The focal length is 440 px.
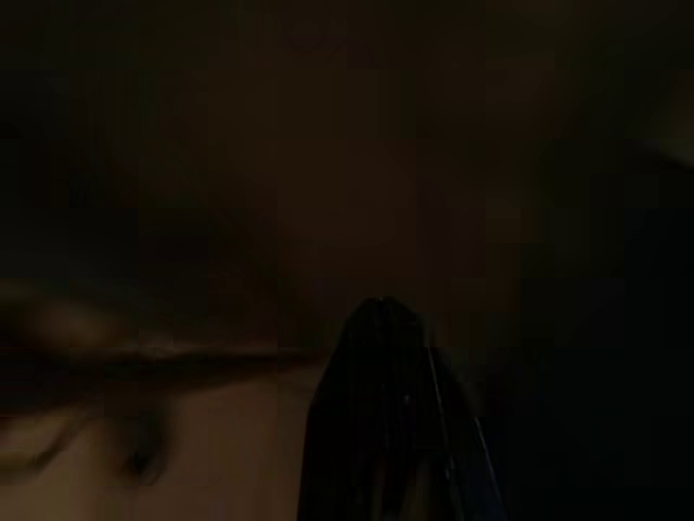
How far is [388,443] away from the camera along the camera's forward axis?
6.9cm

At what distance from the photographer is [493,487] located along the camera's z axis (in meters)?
0.064

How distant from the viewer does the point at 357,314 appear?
0.317 feet

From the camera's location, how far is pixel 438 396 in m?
0.075

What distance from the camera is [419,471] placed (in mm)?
67

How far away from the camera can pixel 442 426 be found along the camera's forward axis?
0.230ft
